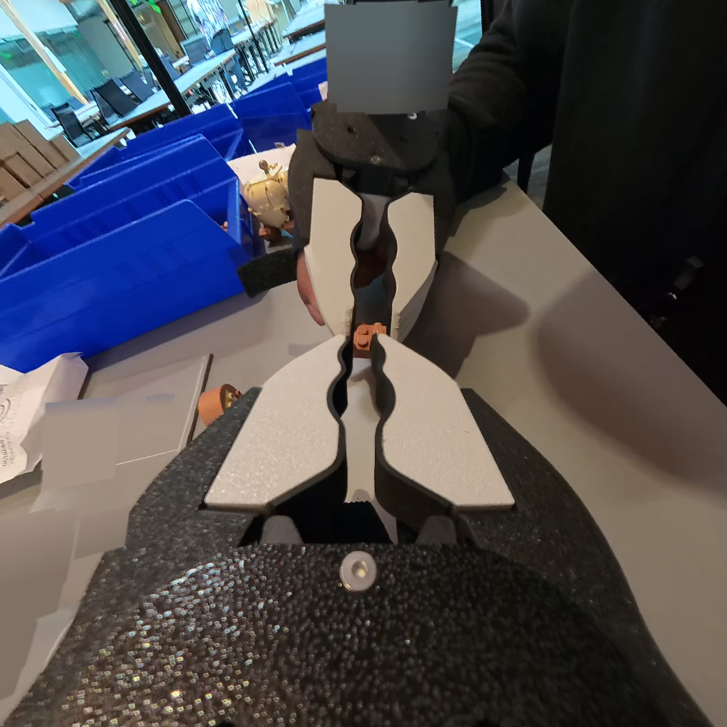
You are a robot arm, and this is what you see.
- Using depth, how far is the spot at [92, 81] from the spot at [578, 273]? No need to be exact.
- Approx. 7.62m
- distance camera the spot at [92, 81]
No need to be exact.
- Approx. 4.73m
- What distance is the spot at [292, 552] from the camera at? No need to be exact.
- Approx. 0.05m
